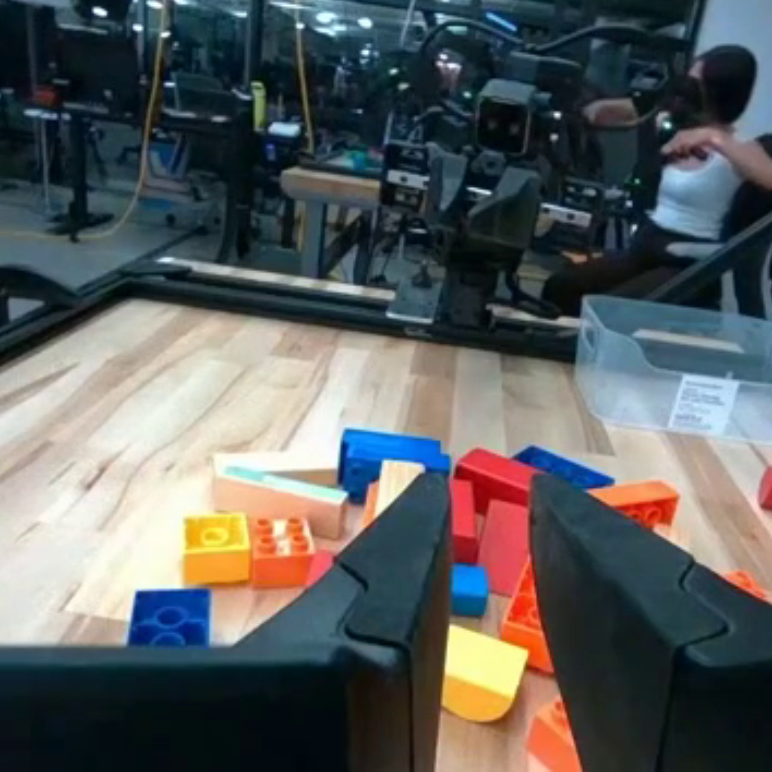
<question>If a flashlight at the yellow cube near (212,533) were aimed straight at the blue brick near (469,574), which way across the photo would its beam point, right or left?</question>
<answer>right</answer>
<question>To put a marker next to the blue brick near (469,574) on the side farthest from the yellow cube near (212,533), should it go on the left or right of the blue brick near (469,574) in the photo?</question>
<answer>right</answer>
